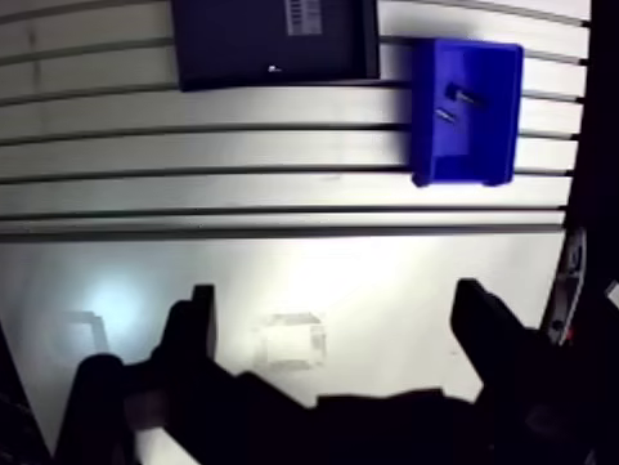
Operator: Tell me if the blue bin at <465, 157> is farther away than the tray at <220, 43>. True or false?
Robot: true
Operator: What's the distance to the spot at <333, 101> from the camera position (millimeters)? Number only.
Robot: 535
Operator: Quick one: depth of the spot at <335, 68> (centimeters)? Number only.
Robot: 51.2
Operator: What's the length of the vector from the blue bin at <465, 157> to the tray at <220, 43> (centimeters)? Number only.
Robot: 31.1
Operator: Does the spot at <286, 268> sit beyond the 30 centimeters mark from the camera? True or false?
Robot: true
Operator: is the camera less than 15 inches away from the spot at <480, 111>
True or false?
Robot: false
